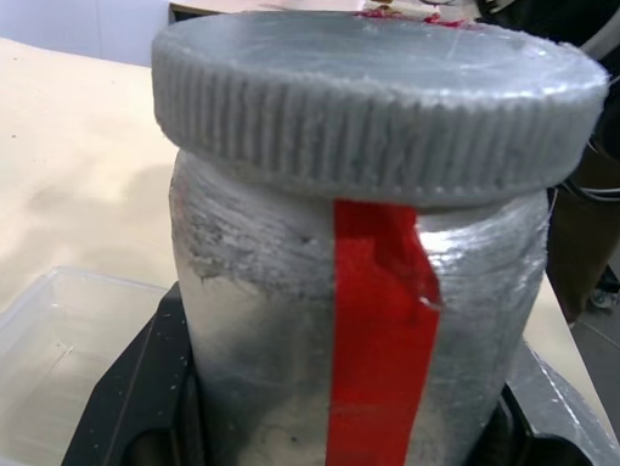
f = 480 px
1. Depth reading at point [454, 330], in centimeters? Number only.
5.5
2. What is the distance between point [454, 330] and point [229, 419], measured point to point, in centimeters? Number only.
3.1
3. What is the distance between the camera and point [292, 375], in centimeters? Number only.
5.5
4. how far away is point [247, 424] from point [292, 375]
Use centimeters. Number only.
1.1
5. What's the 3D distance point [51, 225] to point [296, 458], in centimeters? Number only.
34.0
